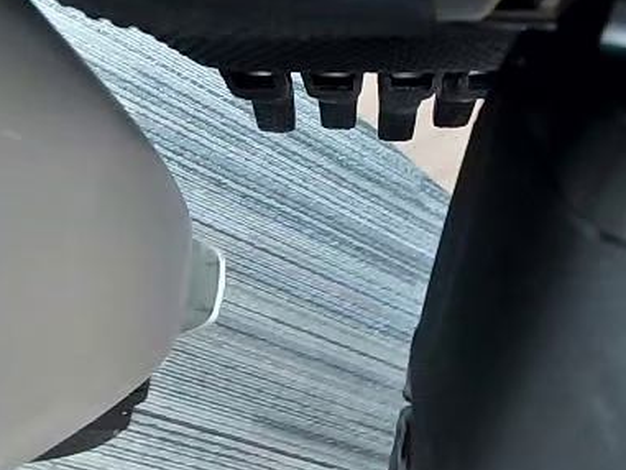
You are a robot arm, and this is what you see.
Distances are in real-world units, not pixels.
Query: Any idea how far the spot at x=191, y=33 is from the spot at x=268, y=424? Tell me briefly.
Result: Just about 19.3 inches.
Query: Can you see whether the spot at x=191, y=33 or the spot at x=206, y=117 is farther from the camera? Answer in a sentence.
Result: It would be the spot at x=206, y=117.
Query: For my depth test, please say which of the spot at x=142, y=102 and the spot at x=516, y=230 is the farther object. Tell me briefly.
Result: The spot at x=142, y=102, by depth.
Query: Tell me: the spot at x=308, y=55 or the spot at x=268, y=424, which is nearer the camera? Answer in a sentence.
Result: The spot at x=308, y=55 is the nearer one.
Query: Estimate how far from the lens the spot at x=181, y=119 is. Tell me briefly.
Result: Roughly 20.1 inches from the viewpoint.
